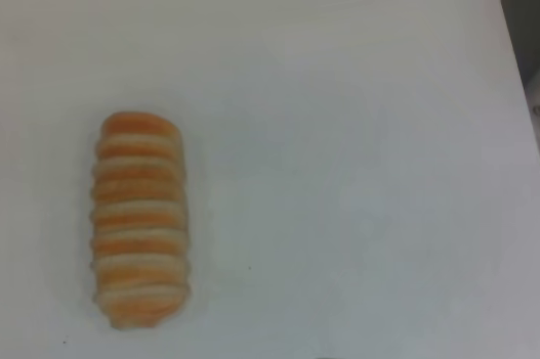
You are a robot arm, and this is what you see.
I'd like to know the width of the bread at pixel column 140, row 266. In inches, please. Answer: 2.4 in
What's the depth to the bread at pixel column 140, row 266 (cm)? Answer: 38.5 cm
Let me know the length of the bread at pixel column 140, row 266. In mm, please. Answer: 143 mm
